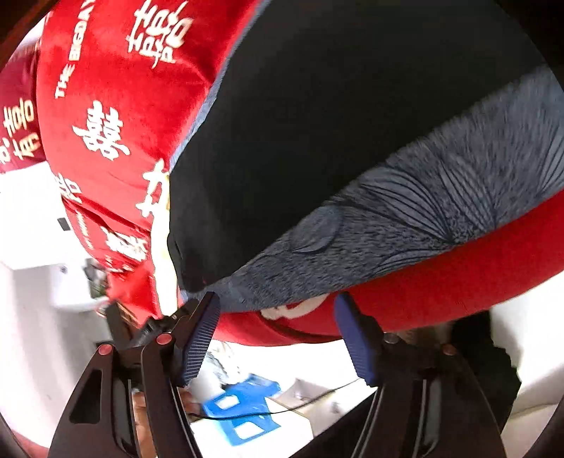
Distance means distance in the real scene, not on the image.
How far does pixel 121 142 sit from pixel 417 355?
0.67 meters

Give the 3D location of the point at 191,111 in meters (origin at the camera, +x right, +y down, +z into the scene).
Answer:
(-0.197, -0.295, 0.406)

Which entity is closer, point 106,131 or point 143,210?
point 106,131

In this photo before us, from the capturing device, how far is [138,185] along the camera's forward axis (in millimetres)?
598

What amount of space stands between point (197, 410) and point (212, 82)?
0.59 meters

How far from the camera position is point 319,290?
162 millimetres

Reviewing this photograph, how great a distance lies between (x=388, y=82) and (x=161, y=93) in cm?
46.8

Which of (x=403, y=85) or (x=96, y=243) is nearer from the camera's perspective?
(x=403, y=85)

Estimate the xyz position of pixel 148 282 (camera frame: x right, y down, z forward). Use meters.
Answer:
(-0.775, 0.262, 1.123)

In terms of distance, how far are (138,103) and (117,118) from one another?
0.08 meters

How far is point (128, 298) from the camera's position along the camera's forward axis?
954 millimetres

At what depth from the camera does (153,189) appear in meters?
0.64

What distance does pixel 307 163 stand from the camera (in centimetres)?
14.8

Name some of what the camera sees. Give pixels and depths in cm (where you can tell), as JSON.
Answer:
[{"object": "blue stool", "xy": [243, 405], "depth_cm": 98.9}, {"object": "white floor", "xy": [35, 335]}, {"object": "pants", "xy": [317, 123]}]

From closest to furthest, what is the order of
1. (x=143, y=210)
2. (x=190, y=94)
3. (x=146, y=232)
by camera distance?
1. (x=190, y=94)
2. (x=143, y=210)
3. (x=146, y=232)

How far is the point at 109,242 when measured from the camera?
989 mm

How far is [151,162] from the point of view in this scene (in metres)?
0.52

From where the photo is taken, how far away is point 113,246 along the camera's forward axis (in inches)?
40.55
